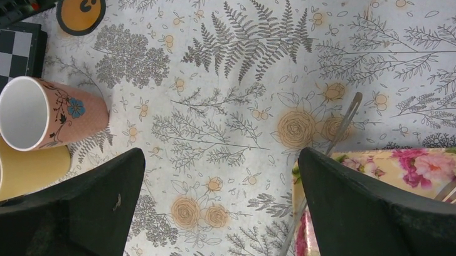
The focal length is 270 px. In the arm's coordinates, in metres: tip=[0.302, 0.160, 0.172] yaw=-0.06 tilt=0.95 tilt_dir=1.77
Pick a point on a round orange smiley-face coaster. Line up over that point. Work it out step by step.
Round orange smiley-face coaster: at (80, 12)
Spot straight below the gripper: (272, 140)
Offset right in the image ≈ -0.280 m
Offset up in the image ≈ 0.187 m
Image right, in the arm's axes = (cos(yaw), sin(yaw)) = (cos(-0.06), sin(-0.06)) = (0.998, -0.060)
Image up, in the arm's axes = (-sin(yaw), cos(yaw)) = (0.060, 0.998)
Move = offset right × image right + offset up × image up = -0.280 × (0.998, -0.060) + 0.187 × (0.060, 0.998) = (-0.268, 0.203) m
Target = tip + move = (0.302, 0.160) + (-0.268, 0.203) = (0.034, 0.363) m
Distance to move = √((-0.268)² + 0.203²) = 0.336 m
Lined up already (within 0.02 m)? 0.336 ≥ 0.02, so no
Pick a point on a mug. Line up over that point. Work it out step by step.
Mug: at (51, 114)
Spot straight below the gripper: (272, 140)
Offset right in the image ≈ -0.213 m
Offset up in the image ≈ 0.029 m
Image right, in the arm's axes = (cos(yaw), sin(yaw)) = (cos(-0.06), sin(-0.06)) = (0.998, -0.060)
Image up, in the arm's axes = (-sin(yaw), cos(yaw)) = (0.060, 0.998)
Move = offset right × image right + offset up × image up = -0.213 × (0.998, -0.060) + 0.029 × (0.060, 0.998) = (-0.211, 0.042) m
Target = tip + move = (0.302, 0.160) + (-0.211, 0.042) = (0.091, 0.202) m
Distance to move = √((-0.211)² + 0.042²) = 0.215 m
Lined up already (within 0.02 m)? 0.215 ≥ 0.02, so no
